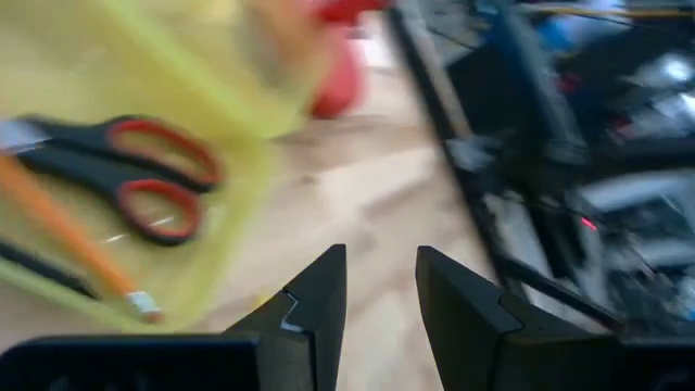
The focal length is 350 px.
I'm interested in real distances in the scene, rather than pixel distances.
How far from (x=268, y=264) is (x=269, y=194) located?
5.6 cm

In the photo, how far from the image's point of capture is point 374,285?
338 mm

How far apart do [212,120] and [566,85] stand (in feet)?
3.712

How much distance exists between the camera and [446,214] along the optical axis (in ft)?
1.713

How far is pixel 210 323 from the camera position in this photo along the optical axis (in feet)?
0.689

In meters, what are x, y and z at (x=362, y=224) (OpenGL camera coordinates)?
(0.012, -0.025, -0.358)

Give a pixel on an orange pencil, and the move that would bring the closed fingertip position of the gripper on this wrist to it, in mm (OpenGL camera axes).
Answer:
(65, 232), offset (-150, 2, -62)

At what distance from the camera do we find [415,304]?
0.380 m

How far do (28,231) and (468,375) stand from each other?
7.73 inches

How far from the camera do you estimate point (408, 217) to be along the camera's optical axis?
0.435 m

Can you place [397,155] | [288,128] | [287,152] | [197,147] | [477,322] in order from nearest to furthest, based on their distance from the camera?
1. [477,322]
2. [197,147]
3. [288,128]
4. [287,152]
5. [397,155]

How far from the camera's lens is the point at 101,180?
18.1 centimetres

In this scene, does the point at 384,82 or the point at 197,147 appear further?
the point at 384,82

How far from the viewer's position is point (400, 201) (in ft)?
1.417

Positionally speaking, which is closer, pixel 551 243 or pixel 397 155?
pixel 397 155

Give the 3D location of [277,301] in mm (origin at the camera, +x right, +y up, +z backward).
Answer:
(-14, -20, -69)

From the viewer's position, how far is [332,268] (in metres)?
0.086

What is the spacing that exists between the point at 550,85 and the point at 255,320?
3.376 ft
